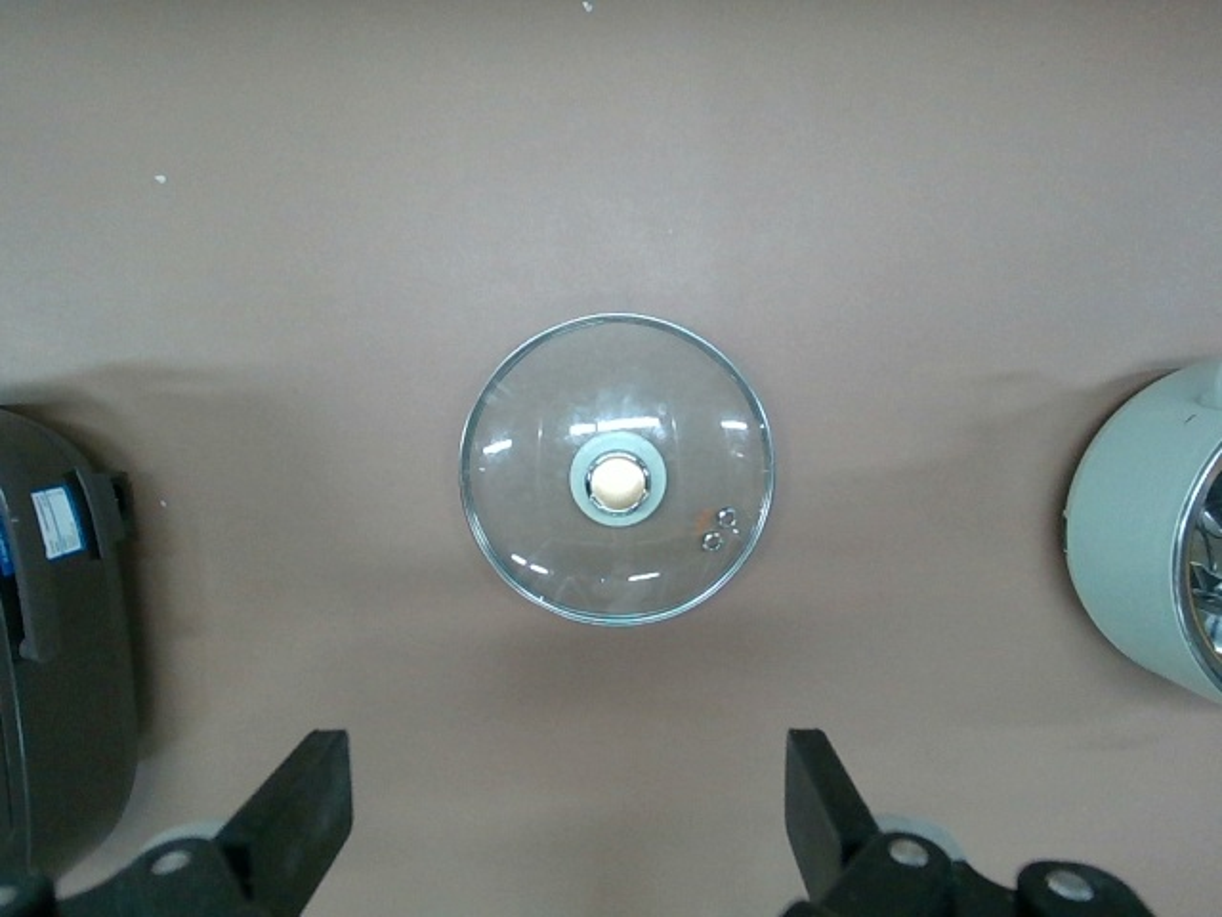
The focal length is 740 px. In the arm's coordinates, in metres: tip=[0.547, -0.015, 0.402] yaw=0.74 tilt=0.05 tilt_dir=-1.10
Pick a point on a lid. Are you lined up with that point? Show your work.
Lid: pixel (617, 482)
Where the gripper would land: (609, 487)
Gap right in the picture ≈ 0.006 m
Gap up in the picture ≈ 0.004 m
Picture right, in the arm's axes = (cos(yaw), sin(yaw)) = (cos(0.74), sin(0.74)) = (0.738, 0.674)
Picture up, in the arm's axes = (-sin(yaw), cos(yaw)) = (-0.674, 0.738)
Move = gap right × picture right + gap up × picture up = 0.006 × (0.738, 0.674) + 0.004 × (-0.674, 0.738) = (0.002, 0.007) m
New position = tip + move = (0.547, -0.015) + (0.002, 0.007) = (0.549, -0.008) m
Length of the move = √(0.002² + 0.007²) = 0.007 m
Lined up (within 0.02 m)? 0.007 < 0.02, so yes
